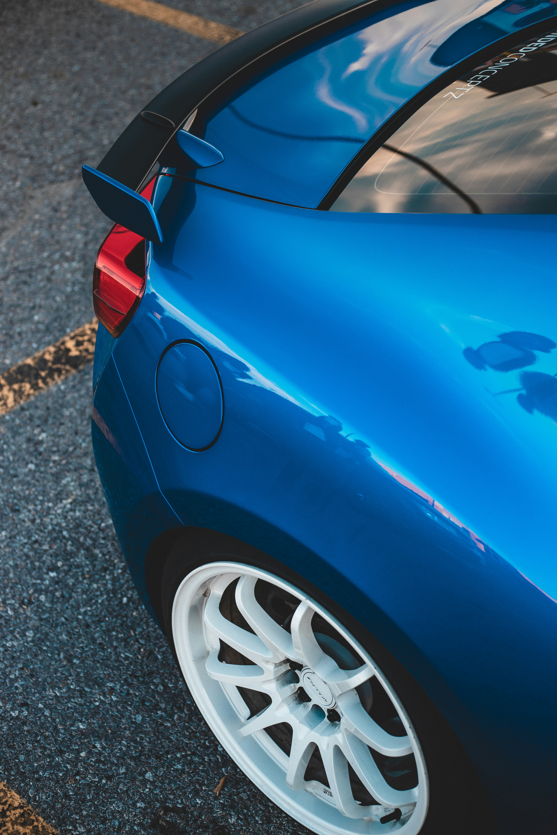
<question>What's the distance from my viewpoint to the circular gas cap cover at (190, 395)? (Unit: metres) Round it.</question>
<answer>1.4 m</answer>
<question>distance the circular gas cap cover at (190, 395) and the taillight lens at (119, 276)
(Unit: metres) Round it.</question>
<answer>0.3 m</answer>
